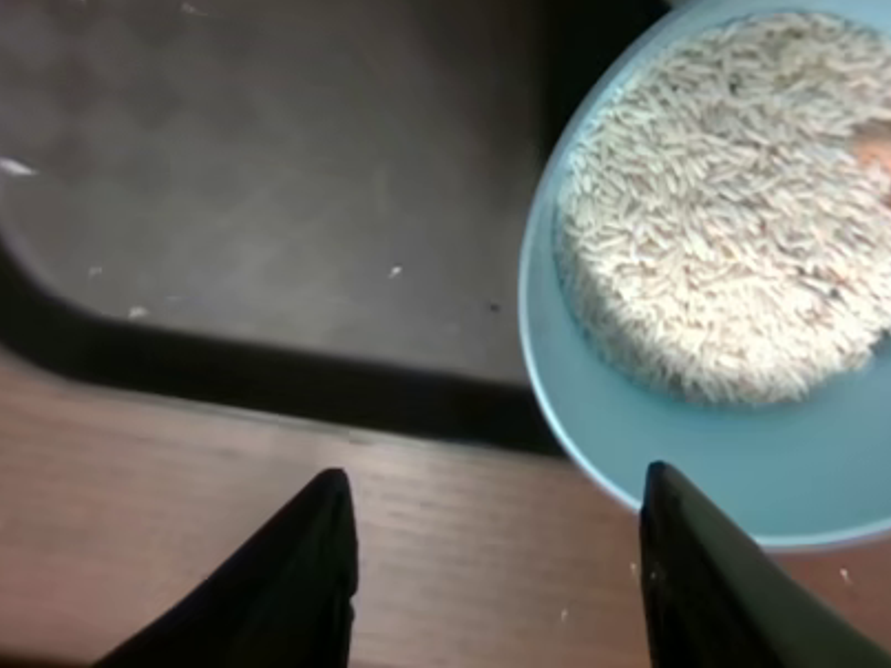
- Compute the lateral displacement of the light blue bowl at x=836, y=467 from the center of the fingertips. No need to be exact.
- right 82 mm
- For this image, determine the depth of the light blue bowl. No need to be exact.
- 167 mm
